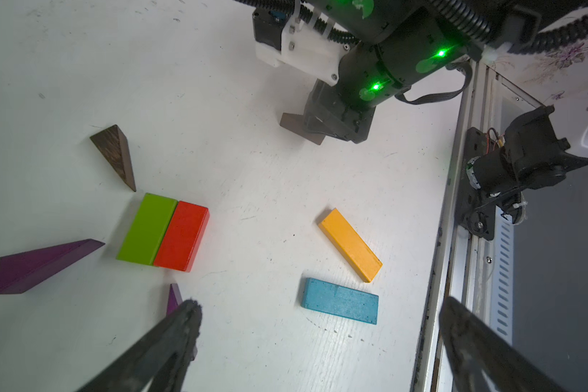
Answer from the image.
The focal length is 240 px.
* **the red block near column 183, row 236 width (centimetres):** 3.3
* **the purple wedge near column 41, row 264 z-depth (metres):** 0.197
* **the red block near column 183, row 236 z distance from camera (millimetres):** 236
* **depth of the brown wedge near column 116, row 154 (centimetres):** 24.8
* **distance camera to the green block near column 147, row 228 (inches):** 9.0
